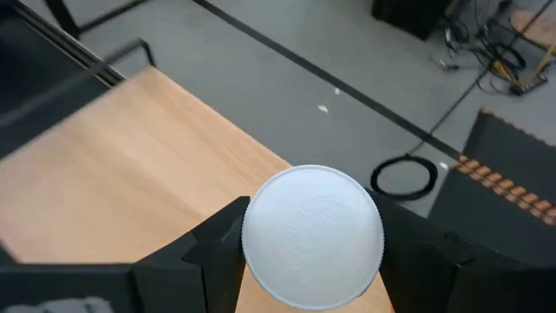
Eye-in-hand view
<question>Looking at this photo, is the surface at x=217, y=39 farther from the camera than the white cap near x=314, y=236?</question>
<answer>Yes</answer>
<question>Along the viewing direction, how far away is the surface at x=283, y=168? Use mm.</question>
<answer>Around 262 millimetres</answer>
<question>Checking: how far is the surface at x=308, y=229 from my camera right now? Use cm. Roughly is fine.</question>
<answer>Around 9 centimetres</answer>
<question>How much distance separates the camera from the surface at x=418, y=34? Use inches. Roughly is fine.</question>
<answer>Around 81 inches</answer>
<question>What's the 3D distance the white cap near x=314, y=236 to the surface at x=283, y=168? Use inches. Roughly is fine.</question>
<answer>Around 7 inches</answer>
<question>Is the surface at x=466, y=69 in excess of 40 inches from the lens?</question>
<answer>Yes</answer>
